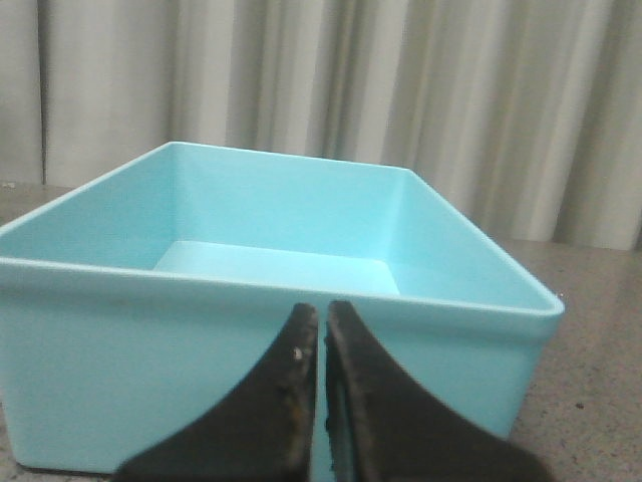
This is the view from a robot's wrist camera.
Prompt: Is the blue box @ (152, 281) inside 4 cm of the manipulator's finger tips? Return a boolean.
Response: False

